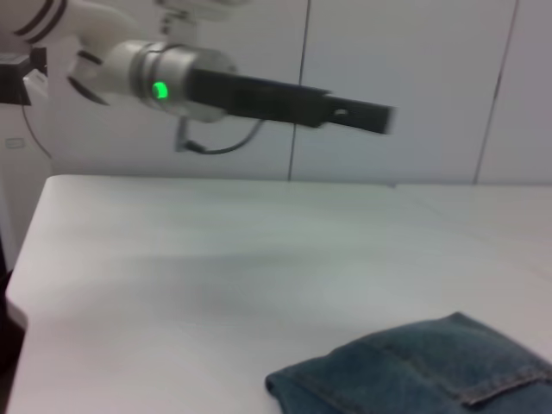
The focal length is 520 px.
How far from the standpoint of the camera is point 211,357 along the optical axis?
1.313ft

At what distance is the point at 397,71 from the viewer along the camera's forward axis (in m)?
0.925

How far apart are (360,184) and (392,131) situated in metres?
0.113

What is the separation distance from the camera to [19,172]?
1.548 m

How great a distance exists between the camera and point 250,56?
0.856 metres

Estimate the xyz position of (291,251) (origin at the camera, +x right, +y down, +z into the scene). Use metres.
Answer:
(0.012, 0.052, 0.622)

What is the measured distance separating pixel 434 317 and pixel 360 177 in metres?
0.524

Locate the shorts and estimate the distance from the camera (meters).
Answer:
(414,372), 0.394 meters

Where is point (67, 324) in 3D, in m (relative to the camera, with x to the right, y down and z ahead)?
(-0.173, 0.094, 0.425)

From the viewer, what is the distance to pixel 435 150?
1009 millimetres

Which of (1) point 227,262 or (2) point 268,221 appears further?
(2) point 268,221

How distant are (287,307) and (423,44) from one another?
62.0cm

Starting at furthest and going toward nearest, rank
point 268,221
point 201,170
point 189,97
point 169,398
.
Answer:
point 201,170 → point 268,221 → point 189,97 → point 169,398

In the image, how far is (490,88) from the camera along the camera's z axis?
97.9 centimetres

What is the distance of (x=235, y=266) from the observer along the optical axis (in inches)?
22.12

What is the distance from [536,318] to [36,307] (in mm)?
463

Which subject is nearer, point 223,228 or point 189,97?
point 189,97

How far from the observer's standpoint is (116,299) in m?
0.471
